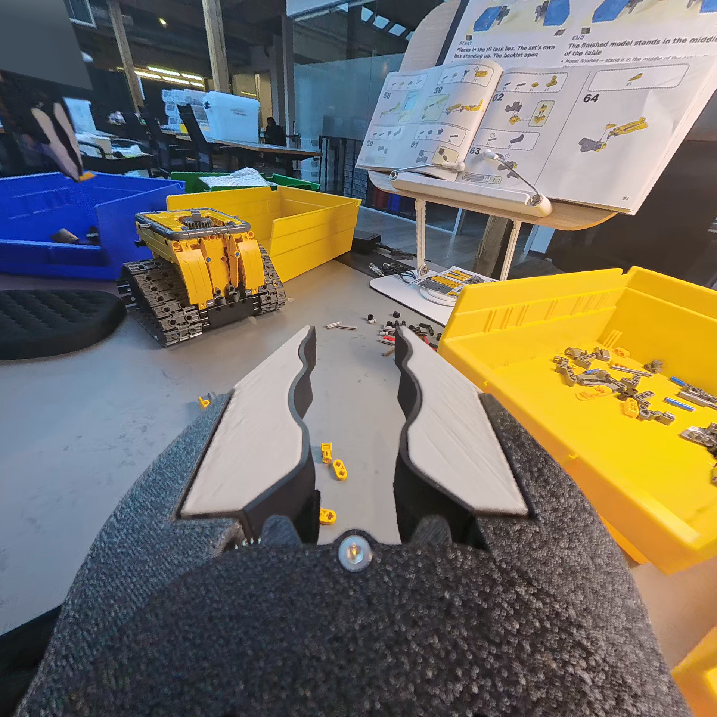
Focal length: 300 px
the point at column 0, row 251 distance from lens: 40.1 cm
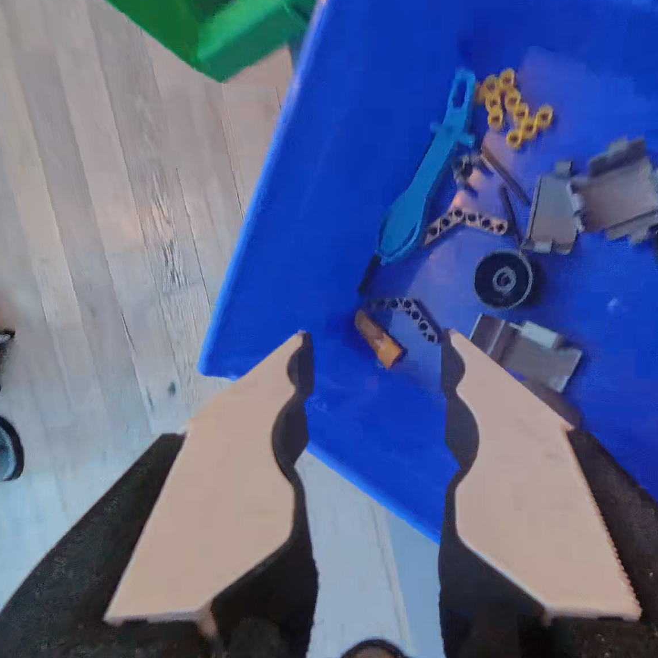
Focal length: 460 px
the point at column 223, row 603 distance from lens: 6.1 cm
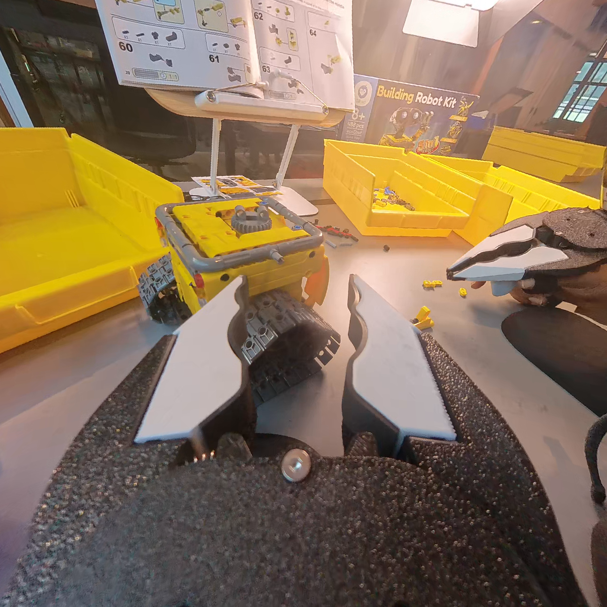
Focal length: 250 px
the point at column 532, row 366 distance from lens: 26.9 cm
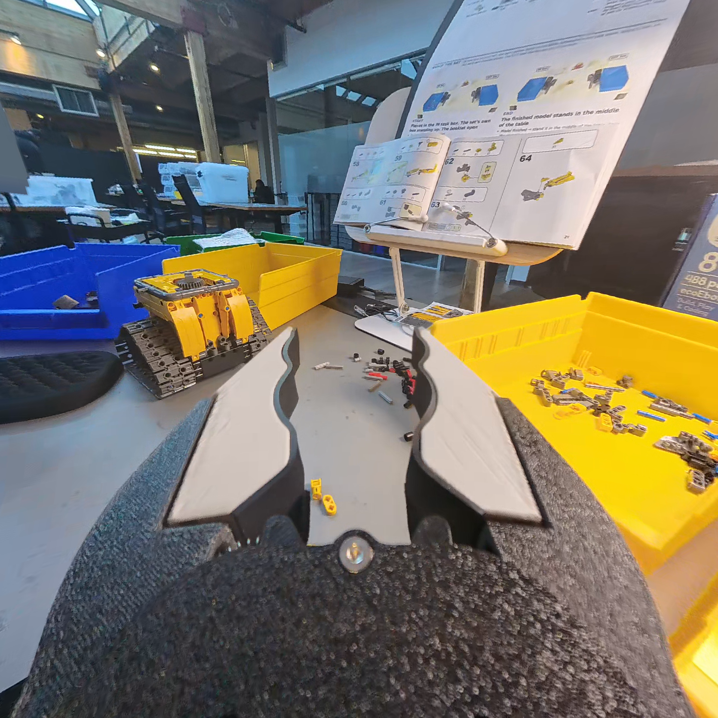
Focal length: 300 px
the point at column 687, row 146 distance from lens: 235.6 cm
